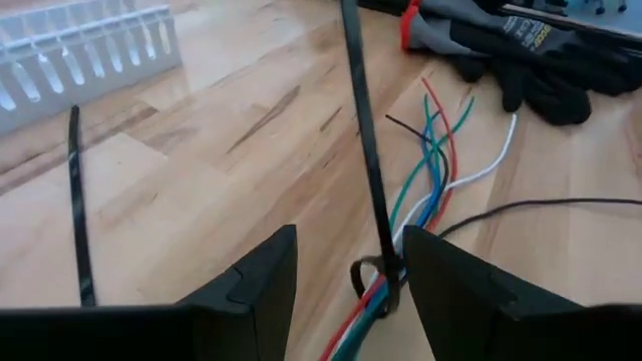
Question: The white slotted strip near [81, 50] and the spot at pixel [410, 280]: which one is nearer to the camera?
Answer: The spot at pixel [410, 280].

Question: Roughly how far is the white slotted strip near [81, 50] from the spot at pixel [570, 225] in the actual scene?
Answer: 12.9 inches.

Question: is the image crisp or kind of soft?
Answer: kind of soft and blurry

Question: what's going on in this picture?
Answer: a black strap is looped around a bundle of colored wires on a wooden surface, with dark gripper fingers in front and a pair of gloves in the back.

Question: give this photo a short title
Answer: bundling colored wires

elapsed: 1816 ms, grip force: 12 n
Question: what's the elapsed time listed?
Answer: the elapsed time is 1816 ms.

